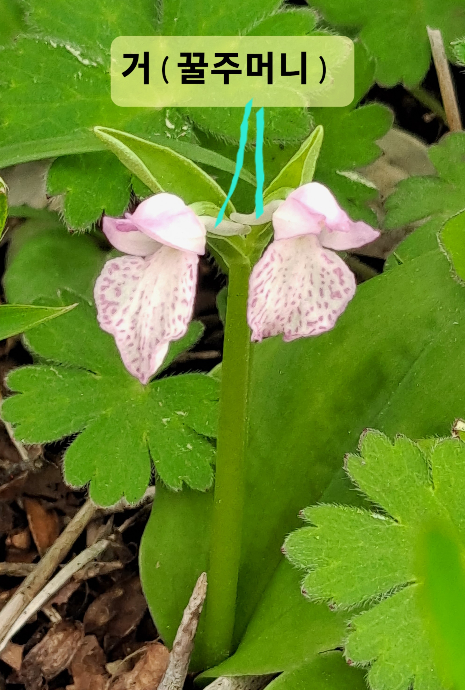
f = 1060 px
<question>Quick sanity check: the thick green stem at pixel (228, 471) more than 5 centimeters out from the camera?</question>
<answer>Yes.</answer>
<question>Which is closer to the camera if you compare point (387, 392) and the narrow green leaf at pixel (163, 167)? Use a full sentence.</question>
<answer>Of point (387, 392) and the narrow green leaf at pixel (163, 167), the lower depth value goes to the narrow green leaf at pixel (163, 167).</answer>
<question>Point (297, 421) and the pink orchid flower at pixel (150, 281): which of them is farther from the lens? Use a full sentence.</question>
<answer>Between point (297, 421) and the pink orchid flower at pixel (150, 281), the one lying at greater depth is point (297, 421).</answer>
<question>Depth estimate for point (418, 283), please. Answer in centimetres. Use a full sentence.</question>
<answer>Relative to the camera, point (418, 283) sits at a depth of 12.6 centimeters.</answer>
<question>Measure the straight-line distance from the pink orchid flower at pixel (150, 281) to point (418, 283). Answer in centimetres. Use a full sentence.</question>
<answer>A straight line from the pink orchid flower at pixel (150, 281) to point (418, 283) would be 4.0 centimeters long.</answer>
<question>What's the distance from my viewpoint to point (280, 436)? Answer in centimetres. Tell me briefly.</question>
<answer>The camera is separated from point (280, 436) by 12.6 centimeters.</answer>
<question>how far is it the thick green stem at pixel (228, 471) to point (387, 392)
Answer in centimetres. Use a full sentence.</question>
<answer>Going straight from the thick green stem at pixel (228, 471) to point (387, 392) covers 2.4 centimeters.</answer>
